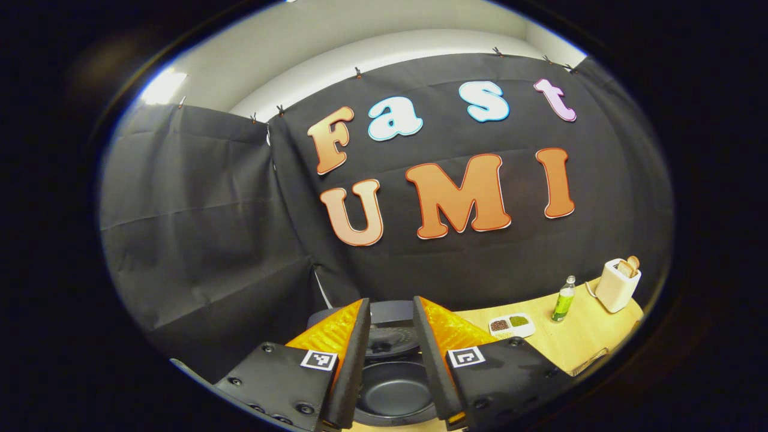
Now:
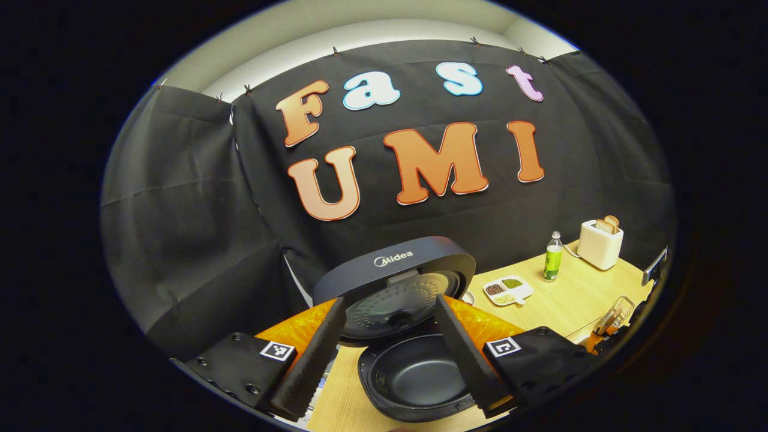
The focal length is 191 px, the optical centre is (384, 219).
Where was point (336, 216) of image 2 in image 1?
[362, 242]
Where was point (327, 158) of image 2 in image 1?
[354, 189]
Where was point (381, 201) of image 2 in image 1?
[403, 233]
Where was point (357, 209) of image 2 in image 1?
[380, 239]
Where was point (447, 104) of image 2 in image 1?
[471, 132]
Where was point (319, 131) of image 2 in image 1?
[347, 161]
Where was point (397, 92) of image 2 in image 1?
[420, 121]
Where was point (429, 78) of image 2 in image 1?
[452, 103]
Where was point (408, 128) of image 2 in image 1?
[431, 161]
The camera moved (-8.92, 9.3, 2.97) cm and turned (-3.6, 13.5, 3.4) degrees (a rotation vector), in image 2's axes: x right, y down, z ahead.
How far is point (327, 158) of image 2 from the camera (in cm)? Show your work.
In image 1: (354, 189)
Lens distortion: too large to triangulate
Estimated depth ≈ 72.3 cm
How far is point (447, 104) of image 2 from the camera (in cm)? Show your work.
In image 1: (471, 132)
Lens distortion: too large to triangulate
Estimated depth ≈ 58.5 cm
